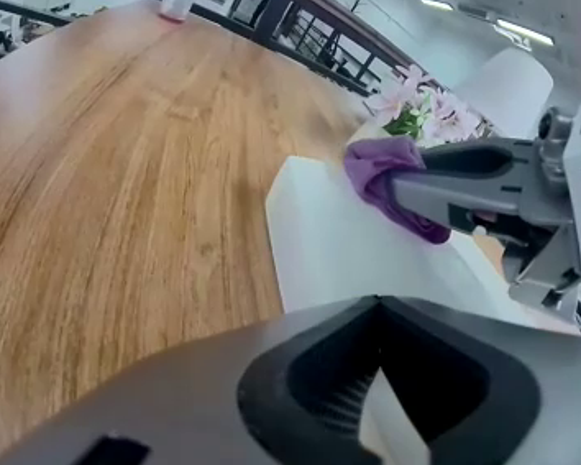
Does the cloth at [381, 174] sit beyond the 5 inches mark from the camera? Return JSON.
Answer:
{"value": true}
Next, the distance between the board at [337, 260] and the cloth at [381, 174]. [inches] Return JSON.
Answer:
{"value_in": 3.0}
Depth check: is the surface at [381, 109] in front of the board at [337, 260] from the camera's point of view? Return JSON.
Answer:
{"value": false}
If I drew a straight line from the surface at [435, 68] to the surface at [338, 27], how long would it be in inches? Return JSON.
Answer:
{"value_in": 176.0}
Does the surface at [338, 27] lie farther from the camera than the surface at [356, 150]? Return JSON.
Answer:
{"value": true}
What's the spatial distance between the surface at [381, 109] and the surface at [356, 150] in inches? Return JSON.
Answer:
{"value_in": 6.5}
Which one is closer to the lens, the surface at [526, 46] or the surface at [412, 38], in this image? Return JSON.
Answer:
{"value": "surface at [526, 46]"}
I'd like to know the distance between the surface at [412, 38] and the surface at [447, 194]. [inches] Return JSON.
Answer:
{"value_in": 230.0}
